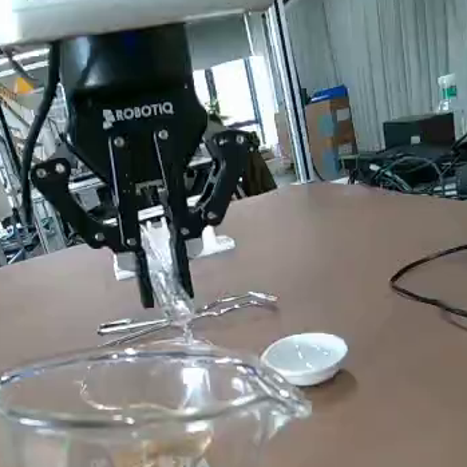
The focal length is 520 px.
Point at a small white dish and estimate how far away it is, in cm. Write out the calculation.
Pixel: (309, 359)
Edges: (262, 359), (344, 359)
Apparent size = 344 - 262 = 82 px
Physical size ~ 6.5 cm
Distance from the camera = focal length * physical size / apparent size = 520 * 6.5 / 82 = 41.2 cm
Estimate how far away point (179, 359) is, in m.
0.192
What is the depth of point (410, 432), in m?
0.331
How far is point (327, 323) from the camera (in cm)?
52.4
